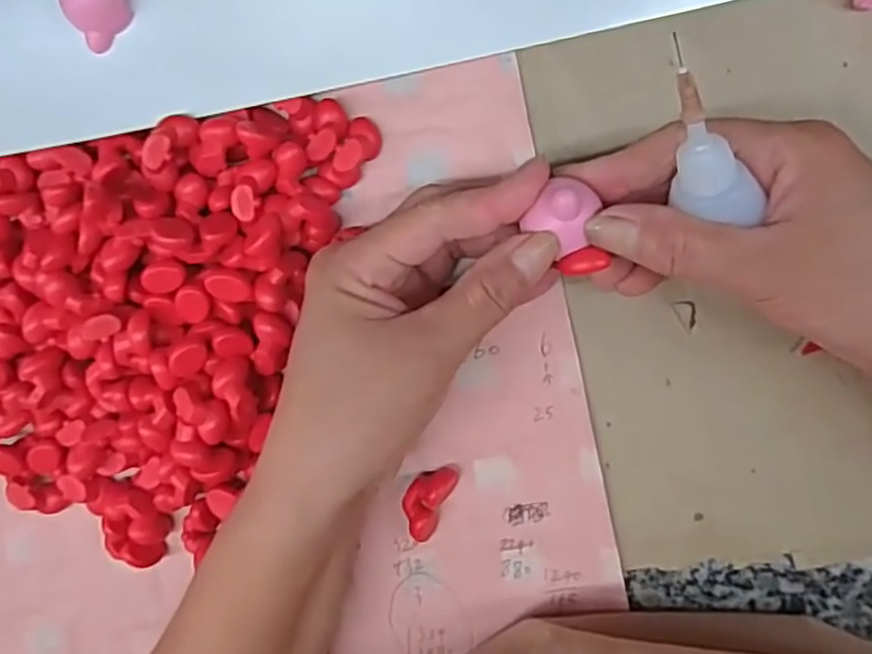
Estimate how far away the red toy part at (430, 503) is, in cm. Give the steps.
Edges: (452, 465), (415, 542)
Real span ≈ 3.5 cm
Apparent span = √((452 − 415)² + (542 − 465)²) = 85 px
Focal length ≈ 730 px
Depth = focal length × real span / apparent span = 730 × 3.5 / 85 = 30.1 cm
